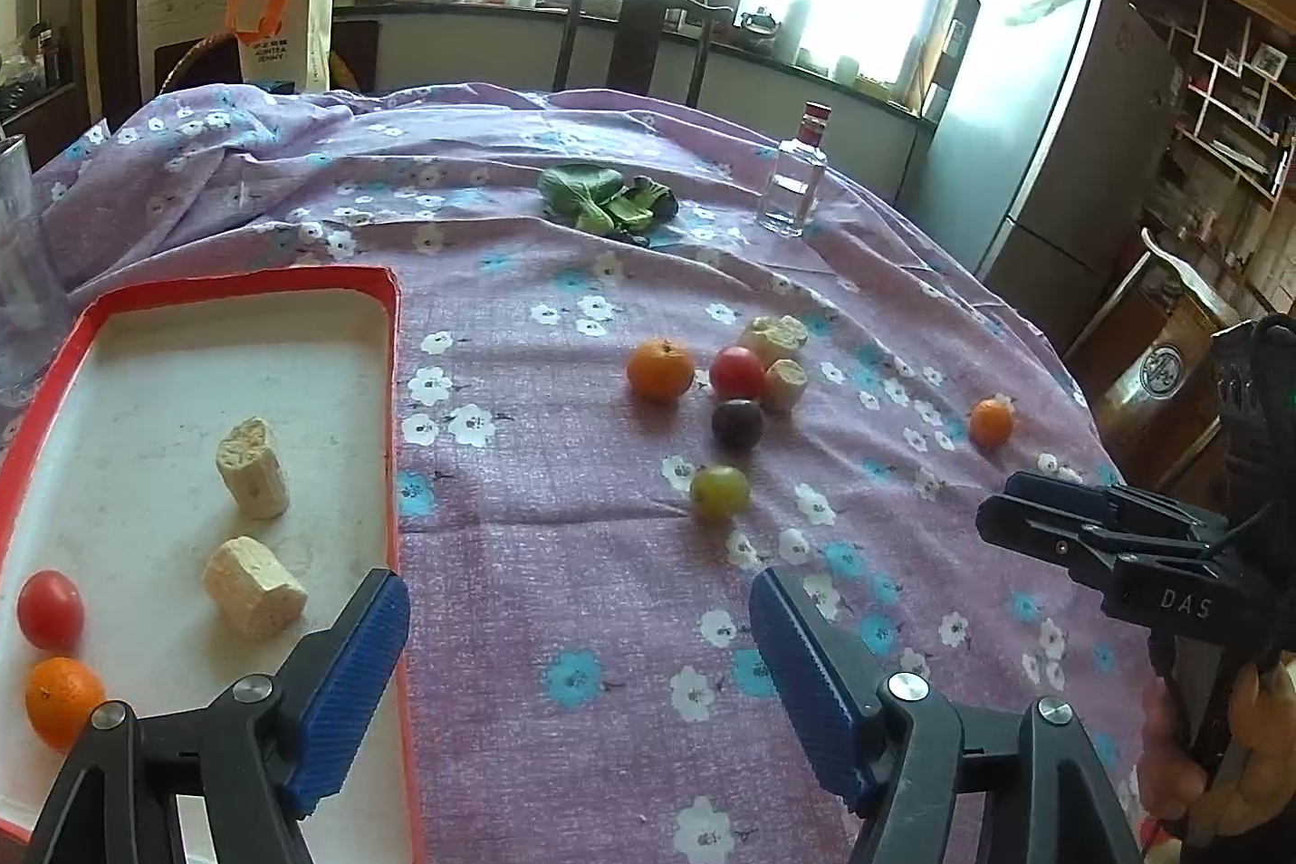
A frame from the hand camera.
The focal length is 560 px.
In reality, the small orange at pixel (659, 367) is 3.7 centimeters wide.
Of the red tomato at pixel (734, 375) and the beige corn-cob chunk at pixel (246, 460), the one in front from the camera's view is the beige corn-cob chunk.
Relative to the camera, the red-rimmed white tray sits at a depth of 19.5 centimeters.
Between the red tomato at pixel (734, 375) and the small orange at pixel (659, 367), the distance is 4.6 centimeters.
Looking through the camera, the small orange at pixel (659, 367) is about 29.0 centimeters away.
